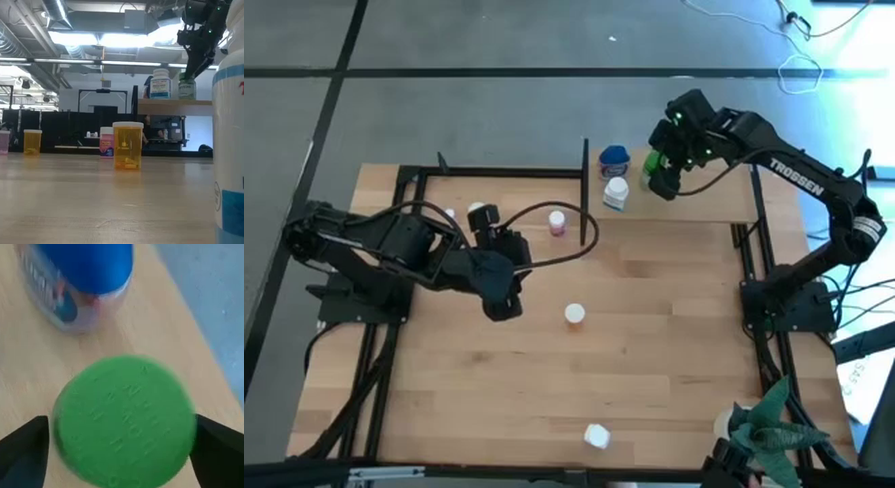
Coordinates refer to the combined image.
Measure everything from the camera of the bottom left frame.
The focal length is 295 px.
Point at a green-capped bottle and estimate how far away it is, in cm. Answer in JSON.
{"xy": [122, 436], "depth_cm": 8.7}
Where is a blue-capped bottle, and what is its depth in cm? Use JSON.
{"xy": [71, 268], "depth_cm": 12.1}
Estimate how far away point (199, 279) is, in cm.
125.0
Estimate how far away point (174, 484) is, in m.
0.18
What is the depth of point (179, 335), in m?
0.20
